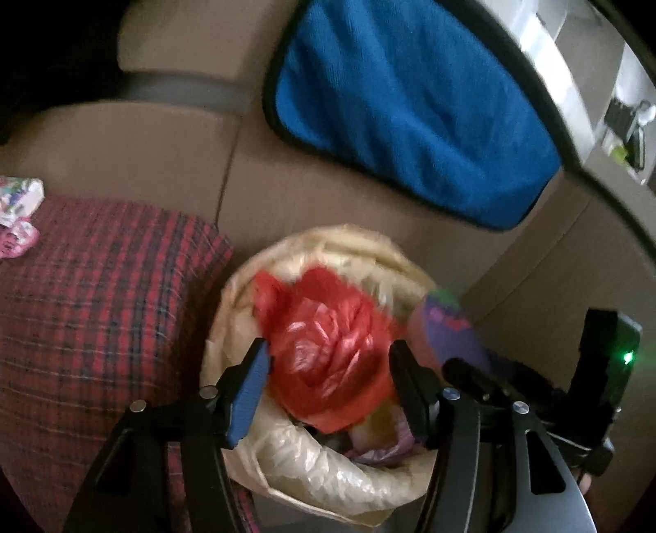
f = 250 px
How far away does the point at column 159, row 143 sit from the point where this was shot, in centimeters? 14.3cm
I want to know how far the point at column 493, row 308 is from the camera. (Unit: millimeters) 354mm
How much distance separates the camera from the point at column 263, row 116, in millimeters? 151mm
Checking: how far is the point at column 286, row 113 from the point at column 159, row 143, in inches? 4.1in
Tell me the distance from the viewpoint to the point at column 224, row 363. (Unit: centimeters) 13.6cm
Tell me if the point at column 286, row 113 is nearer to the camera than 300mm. yes
